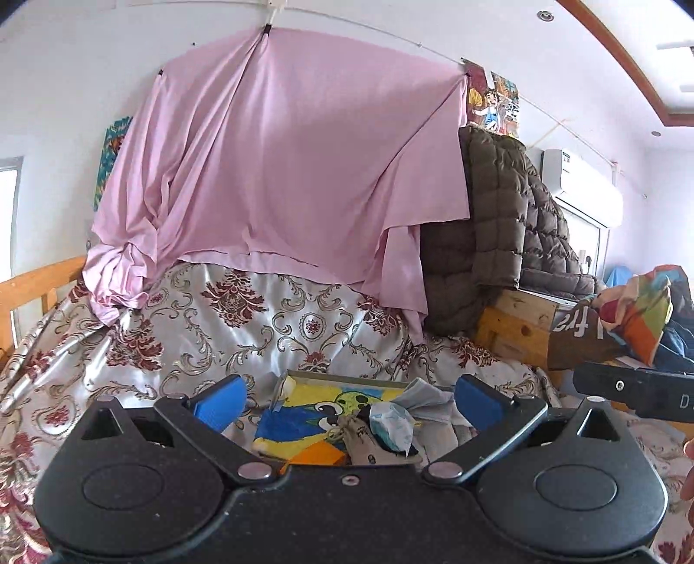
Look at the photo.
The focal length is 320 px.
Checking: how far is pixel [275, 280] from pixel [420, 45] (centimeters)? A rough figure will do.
The distance is about 128 cm.
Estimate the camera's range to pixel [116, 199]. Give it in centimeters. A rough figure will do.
86 cm.
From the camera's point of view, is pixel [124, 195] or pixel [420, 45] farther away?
Pixel [420, 45] is further.
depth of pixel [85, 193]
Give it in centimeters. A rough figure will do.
88 cm from the camera.
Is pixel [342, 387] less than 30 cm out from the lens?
no
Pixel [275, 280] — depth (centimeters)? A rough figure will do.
That's 81 cm.
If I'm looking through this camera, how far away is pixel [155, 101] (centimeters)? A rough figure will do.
The depth is 85 cm.
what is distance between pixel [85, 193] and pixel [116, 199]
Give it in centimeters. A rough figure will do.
About 22 cm apart.
